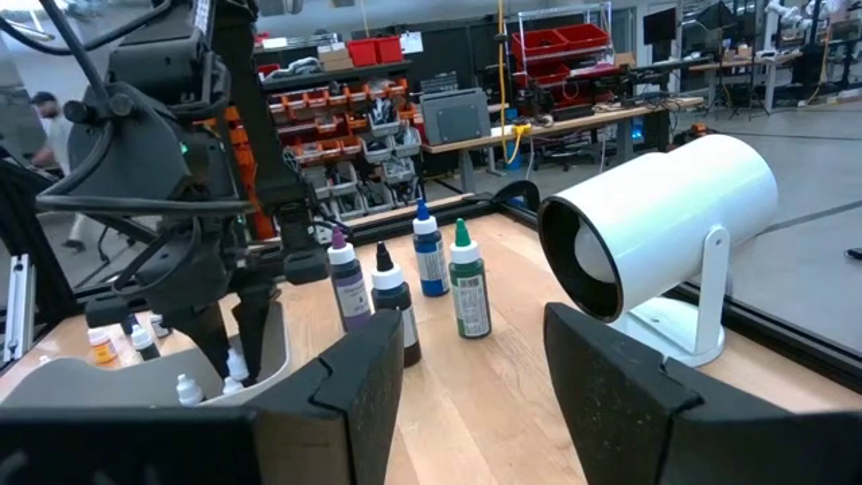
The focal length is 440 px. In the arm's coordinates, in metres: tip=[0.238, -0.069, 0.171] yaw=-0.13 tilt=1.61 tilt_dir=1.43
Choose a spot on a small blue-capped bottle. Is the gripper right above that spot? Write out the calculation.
Small blue-capped bottle: pixel (426, 233)
Going straight down, the gripper lands: below the image
Offset right in the image ~ -0.032 m
Offset up in the image ~ 0.394 m
Image right, in the arm's axes = (cos(yaw), sin(yaw)) = (cos(-0.13), sin(-0.13)) = (0.992, -0.130)
Image up, in the arm's axes = (-sin(yaw), cos(yaw)) = (0.130, 0.992)
Move = offset right * image right + offset up * image up = -0.032 * (0.992, -0.130) + 0.394 * (0.130, 0.992) = (0.019, 0.395) m
Goal = tip + move = (0.238, -0.069) + (0.019, 0.395) = (0.257, 0.326) m
Distance to move = sqrt(0.019**2 + 0.395**2) = 0.395 m
Lined up (within 0.02 m)? 0.395 >= 0.02, so no
